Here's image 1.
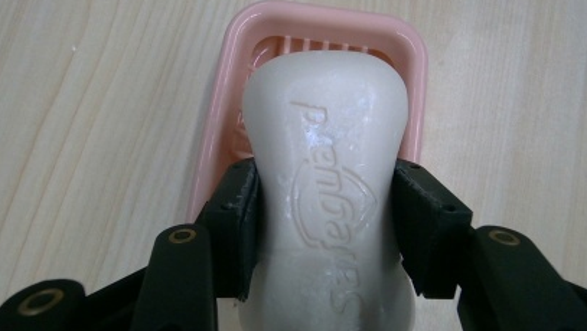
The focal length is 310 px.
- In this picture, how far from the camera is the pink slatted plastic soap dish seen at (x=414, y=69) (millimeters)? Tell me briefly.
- 124 mm, roughly.
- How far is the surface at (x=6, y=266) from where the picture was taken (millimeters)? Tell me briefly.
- Approximately 150 mm.
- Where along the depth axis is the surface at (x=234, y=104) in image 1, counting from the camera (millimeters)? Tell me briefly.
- Around 131 mm.
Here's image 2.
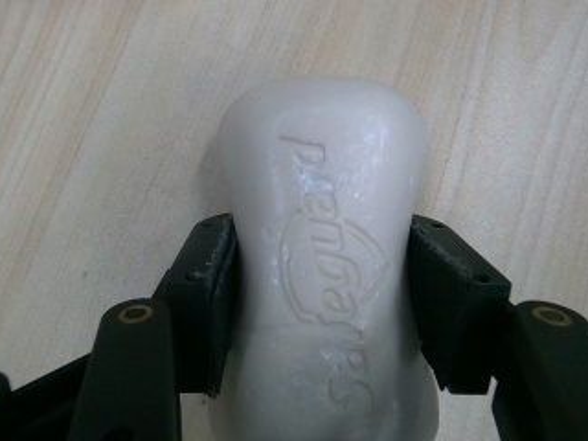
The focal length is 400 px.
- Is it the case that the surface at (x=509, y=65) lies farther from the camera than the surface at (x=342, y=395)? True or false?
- True
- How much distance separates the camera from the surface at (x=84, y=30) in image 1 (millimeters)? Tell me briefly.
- Approximately 165 mm.
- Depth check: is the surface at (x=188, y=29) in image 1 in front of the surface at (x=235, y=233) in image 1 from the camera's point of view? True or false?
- False
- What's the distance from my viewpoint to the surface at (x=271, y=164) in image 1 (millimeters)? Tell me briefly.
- 75 mm from the camera.
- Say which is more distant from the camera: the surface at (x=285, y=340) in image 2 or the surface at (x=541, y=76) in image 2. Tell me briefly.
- It would be the surface at (x=541, y=76) in image 2.
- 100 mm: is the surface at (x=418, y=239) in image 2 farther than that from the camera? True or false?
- False
